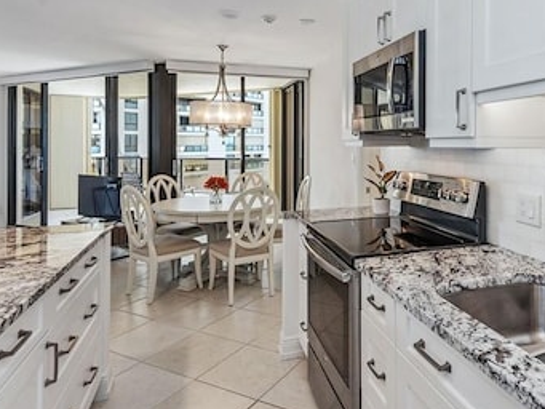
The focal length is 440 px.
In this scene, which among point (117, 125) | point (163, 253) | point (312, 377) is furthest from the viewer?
point (117, 125)

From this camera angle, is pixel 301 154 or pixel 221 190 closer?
pixel 221 190

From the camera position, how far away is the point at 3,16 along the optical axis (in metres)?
3.78

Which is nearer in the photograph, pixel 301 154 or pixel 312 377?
pixel 312 377

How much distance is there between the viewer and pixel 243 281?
4347 mm

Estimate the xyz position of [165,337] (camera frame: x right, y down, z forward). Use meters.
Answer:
(-0.67, 0.87, 3.24)

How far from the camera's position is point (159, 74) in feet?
18.3

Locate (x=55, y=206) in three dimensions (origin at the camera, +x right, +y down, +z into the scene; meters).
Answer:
(-3.20, -0.02, 7.44)

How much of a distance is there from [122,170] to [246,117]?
2.43 meters

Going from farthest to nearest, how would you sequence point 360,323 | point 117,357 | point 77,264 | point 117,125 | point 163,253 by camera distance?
point 117,125 > point 163,253 > point 117,357 > point 77,264 > point 360,323

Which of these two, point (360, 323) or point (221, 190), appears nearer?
point (360, 323)

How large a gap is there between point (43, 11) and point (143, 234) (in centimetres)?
188

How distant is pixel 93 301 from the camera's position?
225 cm

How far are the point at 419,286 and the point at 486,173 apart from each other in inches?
29.4

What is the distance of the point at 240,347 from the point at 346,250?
1.56 m

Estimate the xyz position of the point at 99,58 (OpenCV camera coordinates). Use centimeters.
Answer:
(-195, -173, 539)

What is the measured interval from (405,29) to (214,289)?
9.95 ft

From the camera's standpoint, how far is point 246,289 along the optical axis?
4112 mm

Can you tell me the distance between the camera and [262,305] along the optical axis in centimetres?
369

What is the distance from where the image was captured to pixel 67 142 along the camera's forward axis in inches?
286

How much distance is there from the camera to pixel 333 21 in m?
3.38

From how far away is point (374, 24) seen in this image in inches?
81.3

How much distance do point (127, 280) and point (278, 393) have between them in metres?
2.55
